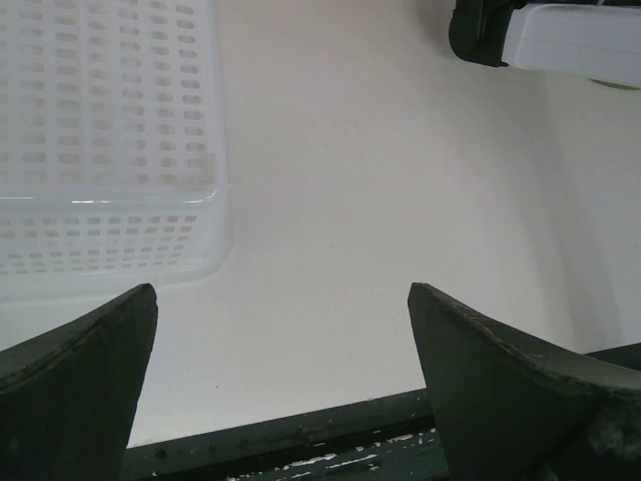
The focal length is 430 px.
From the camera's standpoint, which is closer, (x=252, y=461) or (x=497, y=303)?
(x=252, y=461)

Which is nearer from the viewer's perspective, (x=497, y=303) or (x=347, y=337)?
(x=347, y=337)

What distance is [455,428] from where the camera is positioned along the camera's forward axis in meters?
0.11

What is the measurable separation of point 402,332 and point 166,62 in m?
0.30

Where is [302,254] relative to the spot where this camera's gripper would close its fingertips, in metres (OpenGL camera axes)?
(-0.003, 0.007, -0.222)

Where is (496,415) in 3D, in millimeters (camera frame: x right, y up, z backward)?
(36, -36, -91)

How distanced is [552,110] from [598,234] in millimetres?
173

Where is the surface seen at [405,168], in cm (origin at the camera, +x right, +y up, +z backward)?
(8.4, 7.2, -44.3)

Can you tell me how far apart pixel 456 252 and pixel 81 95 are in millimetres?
371

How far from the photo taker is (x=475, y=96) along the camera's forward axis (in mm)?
514

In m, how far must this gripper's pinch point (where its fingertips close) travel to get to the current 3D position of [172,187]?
0.11

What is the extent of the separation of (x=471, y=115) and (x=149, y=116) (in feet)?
1.29

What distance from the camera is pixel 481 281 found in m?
0.47

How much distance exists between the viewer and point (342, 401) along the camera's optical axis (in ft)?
1.21

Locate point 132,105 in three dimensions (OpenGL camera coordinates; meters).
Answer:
(-0.099, 0.071, -0.220)

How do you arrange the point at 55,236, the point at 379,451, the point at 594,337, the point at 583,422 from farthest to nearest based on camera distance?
the point at 594,337, the point at 379,451, the point at 55,236, the point at 583,422

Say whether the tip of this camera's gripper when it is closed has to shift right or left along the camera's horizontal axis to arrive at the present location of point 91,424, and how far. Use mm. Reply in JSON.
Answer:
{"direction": "left", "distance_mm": 40}

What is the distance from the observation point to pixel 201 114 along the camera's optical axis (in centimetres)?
23.7

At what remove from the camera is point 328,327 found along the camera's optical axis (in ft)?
1.22

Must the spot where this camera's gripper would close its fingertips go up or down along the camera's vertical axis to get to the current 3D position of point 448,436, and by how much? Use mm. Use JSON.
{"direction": "down", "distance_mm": 35}

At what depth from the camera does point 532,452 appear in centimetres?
7.9

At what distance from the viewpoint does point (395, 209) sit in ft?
1.40

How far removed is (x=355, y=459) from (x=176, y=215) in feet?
0.85

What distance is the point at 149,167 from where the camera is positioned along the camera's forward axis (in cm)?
22.0

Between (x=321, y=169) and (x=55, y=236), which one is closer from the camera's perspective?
(x=55, y=236)

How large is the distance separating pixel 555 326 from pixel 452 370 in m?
0.47

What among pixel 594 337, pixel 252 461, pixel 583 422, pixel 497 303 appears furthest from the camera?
pixel 594 337
